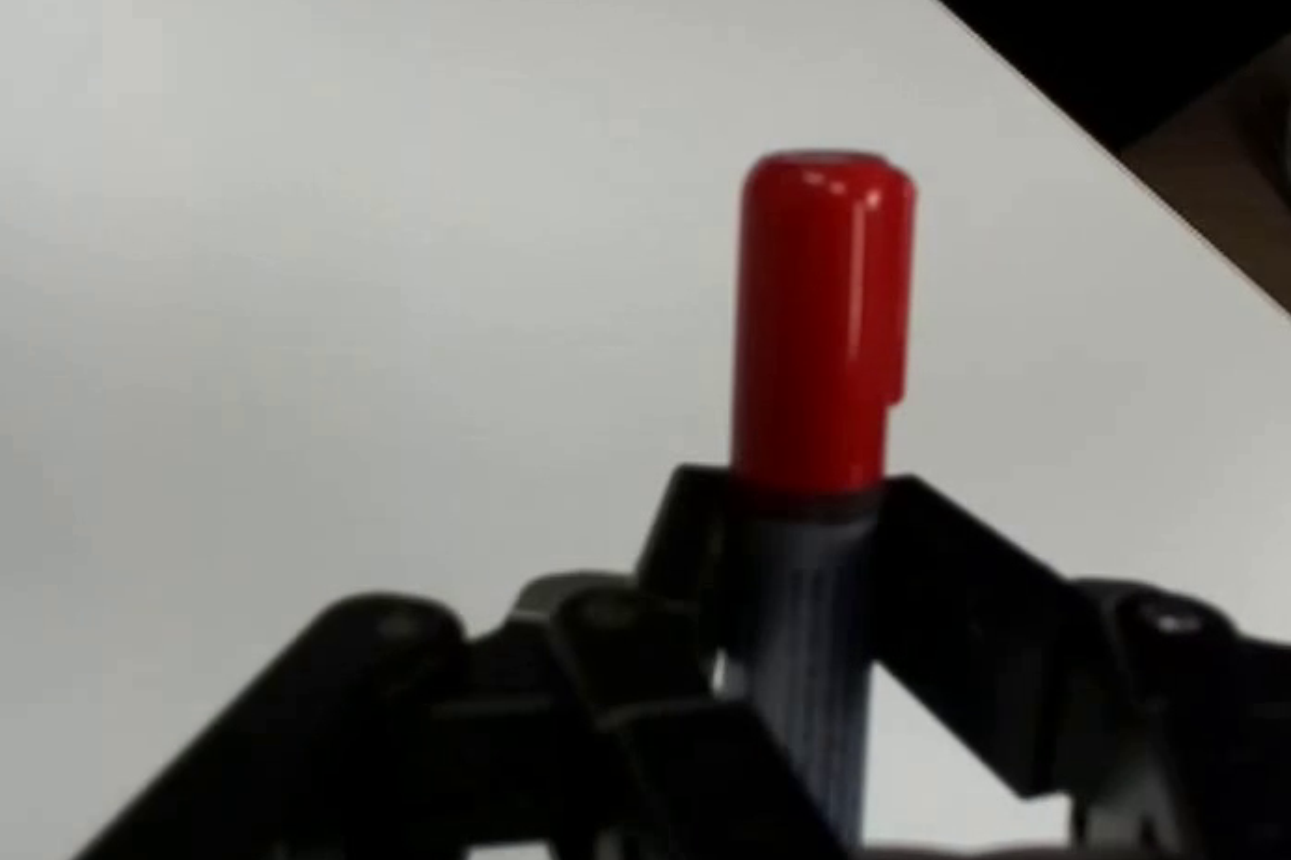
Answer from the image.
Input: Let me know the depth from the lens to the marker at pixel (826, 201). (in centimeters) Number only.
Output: 15
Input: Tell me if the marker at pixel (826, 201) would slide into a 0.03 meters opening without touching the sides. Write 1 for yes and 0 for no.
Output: 1
